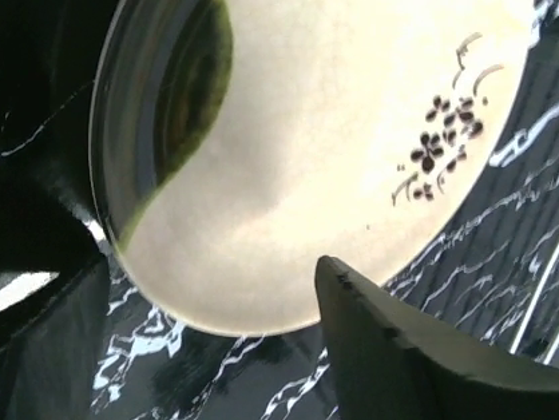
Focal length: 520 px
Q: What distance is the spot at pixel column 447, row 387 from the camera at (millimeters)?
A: 66 millimeters.
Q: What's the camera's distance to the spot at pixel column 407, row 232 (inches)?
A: 8.1 inches.
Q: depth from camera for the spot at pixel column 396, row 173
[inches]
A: 7.8 inches.
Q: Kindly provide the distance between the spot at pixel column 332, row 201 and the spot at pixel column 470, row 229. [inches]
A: 4.2 inches.
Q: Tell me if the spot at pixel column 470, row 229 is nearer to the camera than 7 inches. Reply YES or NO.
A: NO.
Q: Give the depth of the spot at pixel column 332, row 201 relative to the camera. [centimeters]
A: 18.5 centimeters.
